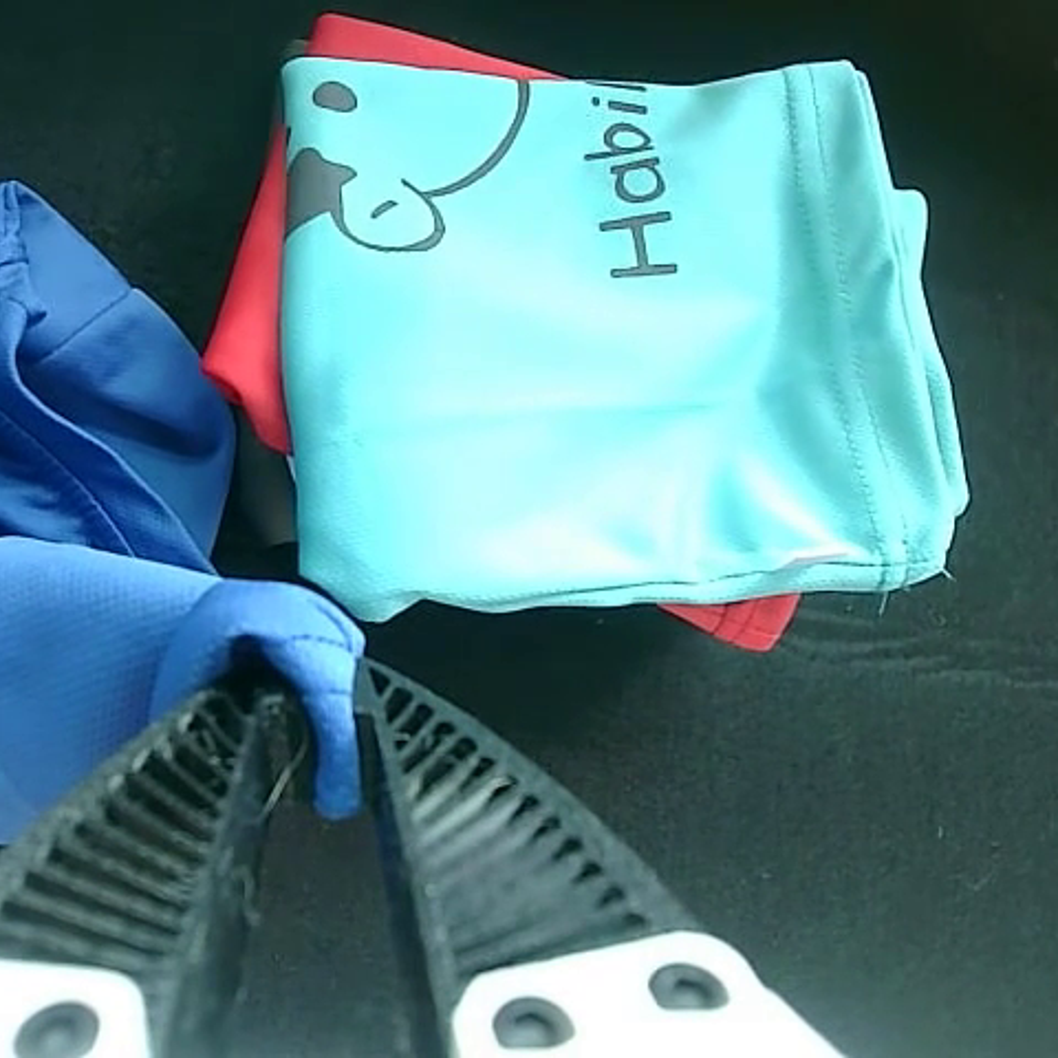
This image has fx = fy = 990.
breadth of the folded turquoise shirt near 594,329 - 16 centimetres.
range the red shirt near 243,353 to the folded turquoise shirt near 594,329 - 9 centimetres.
